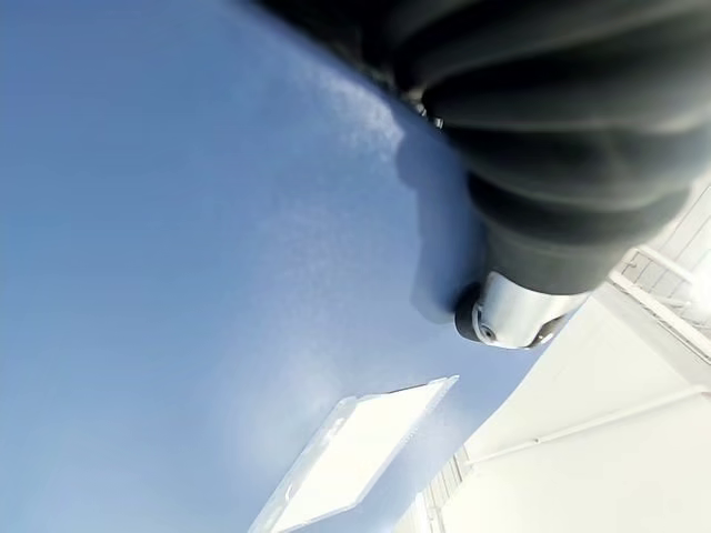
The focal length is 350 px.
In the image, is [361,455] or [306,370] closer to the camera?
[306,370]

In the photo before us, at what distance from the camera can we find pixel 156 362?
77 mm

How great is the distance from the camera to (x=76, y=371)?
6.9cm

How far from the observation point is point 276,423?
0.361 feet

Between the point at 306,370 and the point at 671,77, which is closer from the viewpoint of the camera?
the point at 671,77

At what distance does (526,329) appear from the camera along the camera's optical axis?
0.083 m

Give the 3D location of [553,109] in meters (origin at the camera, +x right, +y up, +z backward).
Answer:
(0.026, 0.024, -0.048)

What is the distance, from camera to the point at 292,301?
8.6 cm

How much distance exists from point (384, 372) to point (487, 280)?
0.051 metres

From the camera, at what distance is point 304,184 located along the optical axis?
67 millimetres

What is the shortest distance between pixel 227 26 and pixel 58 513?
112mm

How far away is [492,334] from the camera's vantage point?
0.090m

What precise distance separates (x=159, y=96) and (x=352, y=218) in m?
0.040

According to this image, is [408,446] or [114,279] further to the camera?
[408,446]

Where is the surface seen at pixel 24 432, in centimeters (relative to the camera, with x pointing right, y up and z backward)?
(-6.9, -3.0, -7.1)

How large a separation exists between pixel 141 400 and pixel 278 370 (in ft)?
0.109

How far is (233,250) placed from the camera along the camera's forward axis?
2.69 inches

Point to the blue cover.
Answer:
(200, 254)
